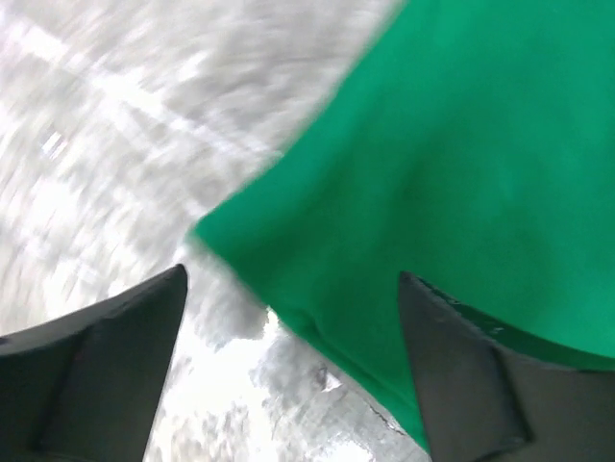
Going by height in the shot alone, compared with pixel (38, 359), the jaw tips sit higher.
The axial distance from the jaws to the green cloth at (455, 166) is 0.057 metres.
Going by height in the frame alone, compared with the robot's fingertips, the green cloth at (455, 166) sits higher.
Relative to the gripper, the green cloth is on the right.
